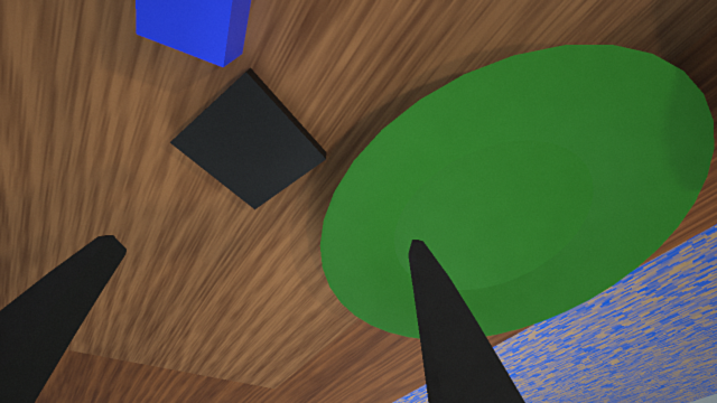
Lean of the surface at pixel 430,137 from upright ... 70 deg
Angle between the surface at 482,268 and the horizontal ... 0 deg
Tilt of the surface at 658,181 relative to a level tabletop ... 20 deg
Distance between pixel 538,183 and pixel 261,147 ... 177 mm
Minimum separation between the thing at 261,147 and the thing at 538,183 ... 16 mm
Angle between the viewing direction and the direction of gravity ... 37 deg
